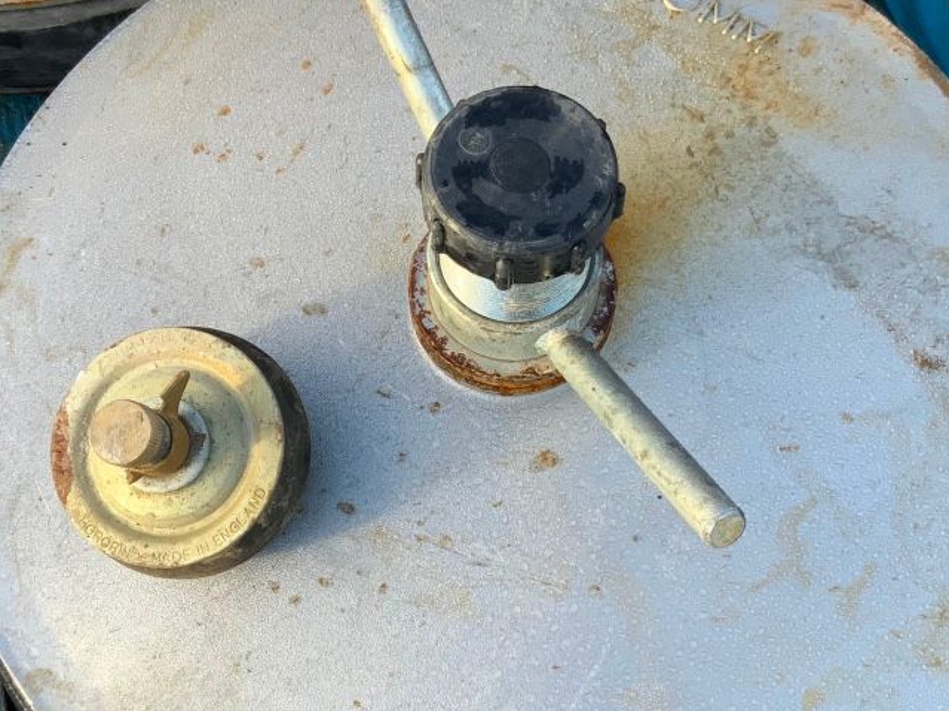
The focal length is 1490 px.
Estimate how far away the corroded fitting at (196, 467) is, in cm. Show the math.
Opposite edges: (51, 451), (310, 451)
Physical span ≈ 9.8 cm
Span in pixels = 310 - 51 = 259 px
Depth = focal length * physical span / span in pixels = 1490 * 9.8 / 259 = 56.4 cm
